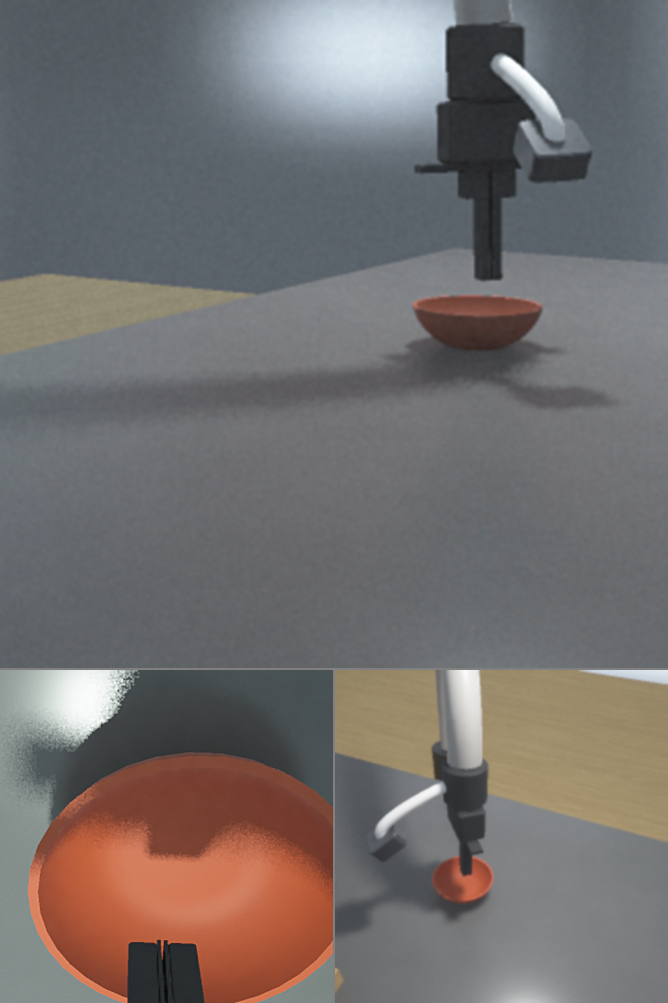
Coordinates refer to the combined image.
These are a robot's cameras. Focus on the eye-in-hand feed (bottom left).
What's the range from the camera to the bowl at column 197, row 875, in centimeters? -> 16.9 centimeters
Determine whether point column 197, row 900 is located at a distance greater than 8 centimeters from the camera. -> yes
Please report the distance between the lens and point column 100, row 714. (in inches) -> 5.5 inches
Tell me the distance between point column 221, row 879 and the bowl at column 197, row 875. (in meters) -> 0.009 meters
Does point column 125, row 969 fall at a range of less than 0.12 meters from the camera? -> no
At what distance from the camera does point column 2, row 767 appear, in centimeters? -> 14.8 centimeters
